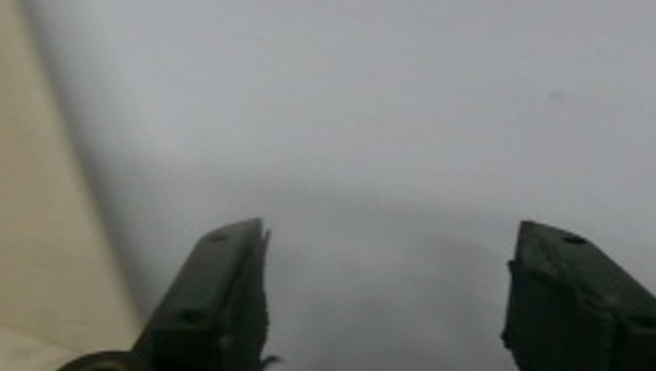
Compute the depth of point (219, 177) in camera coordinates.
16.9 centimetres.

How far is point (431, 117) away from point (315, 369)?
8.1 centimetres.

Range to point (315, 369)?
14.6 centimetres.

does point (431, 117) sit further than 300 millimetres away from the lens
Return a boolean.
False

